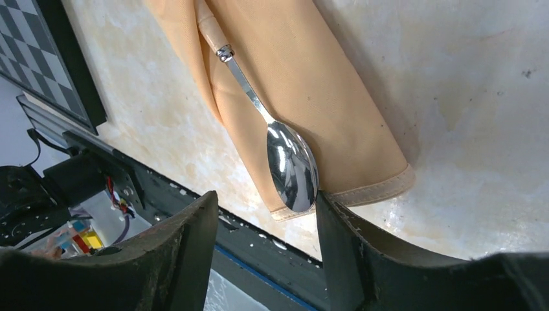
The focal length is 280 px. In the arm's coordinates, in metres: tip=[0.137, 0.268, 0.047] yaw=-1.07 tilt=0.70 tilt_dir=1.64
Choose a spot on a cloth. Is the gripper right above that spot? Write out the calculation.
Cloth: pixel (300, 72)
Spot straight below the gripper: (279, 185)
Error right in the picture ≈ 0.003 m
Error up in the picture ≈ 0.061 m
Picture right, in the arm's axes = (cos(yaw), sin(yaw)) = (cos(-1.07), sin(-1.07)) = (0.480, -0.877)
Picture up, in the arm's axes = (-sin(yaw), cos(yaw)) = (0.877, 0.480)
Move = error right × picture right + error up × picture up = 0.003 × (0.480, -0.877) + 0.061 × (0.877, 0.480) = (0.055, 0.027) m
Goal = tip + move = (0.137, 0.268) + (0.055, 0.027) = (0.192, 0.295) m
Distance to move = √(0.055² + 0.027²) = 0.061 m
Lined up (within 0.02 m)? 0.061 ≥ 0.02, so no
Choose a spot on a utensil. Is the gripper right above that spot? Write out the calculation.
Utensil: pixel (292, 164)
Spot straight below the gripper: (279, 185)
Error right in the picture ≈ 0.006 m
Error up in the picture ≈ 0.016 m
Picture right, in the arm's axes = (cos(yaw), sin(yaw)) = (cos(-1.07), sin(-1.07)) = (0.480, -0.877)
Picture up, in the arm's axes = (-sin(yaw), cos(yaw)) = (0.877, 0.480)
Move = error right × picture right + error up × picture up = 0.006 × (0.480, -0.877) + 0.016 × (0.877, 0.480) = (0.017, 0.002) m
Goal = tip + move = (0.137, 0.268) + (0.017, 0.002) = (0.154, 0.270) m
Distance to move = √(0.017² + 0.002²) = 0.017 m
Lined up (within 0.02 m)? 0.017 < 0.02, so yes
